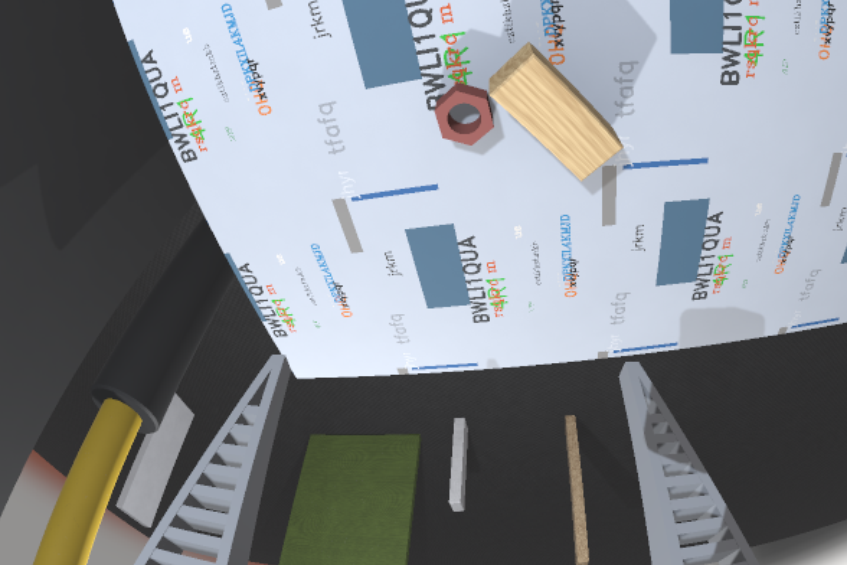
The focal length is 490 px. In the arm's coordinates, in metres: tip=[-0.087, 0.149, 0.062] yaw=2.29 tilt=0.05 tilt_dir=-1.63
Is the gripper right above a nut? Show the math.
Nut: pixel (457, 127)
Where the gripper would land: (469, 139)
Error right in the picture ≈ -0.006 m
Error up in the picture ≈ 0.010 m
Picture right, in the arm's axes = (cos(yaw), sin(yaw)) = (cos(2.29), sin(2.29)) = (-0.659, 0.752)
Picture up, in the arm's axes = (-sin(yaw), cos(yaw)) = (-0.752, -0.659)
Move = error right × picture right + error up × picture up = -0.006 × (-0.659, 0.752) + 0.010 × (-0.752, -0.659) = (-0.004, -0.011) m
New position = tip + move = (-0.087, 0.149) + (-0.004, -0.011) = (-0.091, 0.138) m
Length of the move = √((-0.004)² + (-0.011)²) = 0.012 m
Lined up (within 0.02 m)? 0.012 < 0.02, so yes
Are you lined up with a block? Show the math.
Block: pixel (553, 111)
Where the gripper would land: (469, 139)
Error right in the picture ≈ 0.037 m
Error up in the picture ≈ 0.027 m
Picture right, in the arm's axes = (cos(yaw), sin(yaw)) = (cos(2.29), sin(2.29)) = (-0.659, 0.752)
Picture up, in the arm's axes = (-sin(yaw), cos(yaw)) = (-0.752, -0.659)
Move = error right × picture right + error up × picture up = 0.037 × (-0.659, 0.752) + 0.027 × (-0.752, -0.659) = (-0.045, 0.010) m
New position = tip + move = (-0.087, 0.149) + (-0.045, 0.010) = (-0.132, 0.159) m
Length of the move = √((-0.045)² + 0.010²) = 0.046 m
Lined up (within 0.02 m)? 0.046 ≥ 0.02, so no
